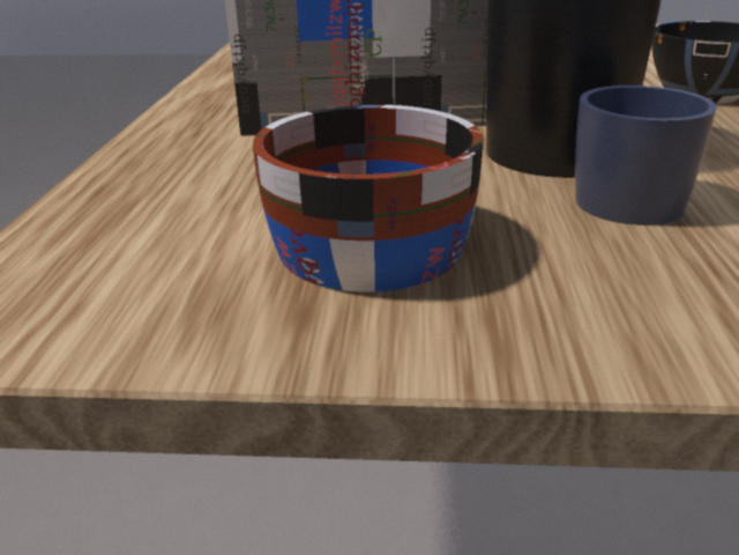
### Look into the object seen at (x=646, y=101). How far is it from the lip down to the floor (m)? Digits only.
0.050

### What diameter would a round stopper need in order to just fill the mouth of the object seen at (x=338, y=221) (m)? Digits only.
0.096

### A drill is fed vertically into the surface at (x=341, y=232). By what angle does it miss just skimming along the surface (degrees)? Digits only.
6

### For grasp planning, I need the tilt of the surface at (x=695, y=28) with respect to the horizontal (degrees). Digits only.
85

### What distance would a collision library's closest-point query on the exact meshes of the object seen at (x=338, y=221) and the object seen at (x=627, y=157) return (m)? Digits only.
0.065

